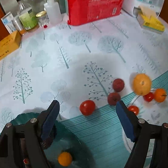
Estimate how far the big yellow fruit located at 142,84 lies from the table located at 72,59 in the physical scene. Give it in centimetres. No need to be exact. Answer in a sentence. The table located at 72,59 and the big yellow fruit located at 142,84 are 20 centimetres apart.
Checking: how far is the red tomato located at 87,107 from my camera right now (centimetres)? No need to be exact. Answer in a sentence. Relative to the camera, the red tomato located at 87,107 sits at a depth of 19 centimetres.
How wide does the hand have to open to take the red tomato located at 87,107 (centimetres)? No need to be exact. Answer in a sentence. The red tomato located at 87,107 is roughly 4 centimetres across.
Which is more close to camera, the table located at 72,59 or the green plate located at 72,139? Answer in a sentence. In this photo, of the table located at 72,59 and the green plate located at 72,139, the one closer to the camera is the green plate.
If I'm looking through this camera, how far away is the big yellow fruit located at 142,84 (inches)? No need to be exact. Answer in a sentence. From the viewpoint of this photo, the big yellow fruit located at 142,84 is 7 inches away.
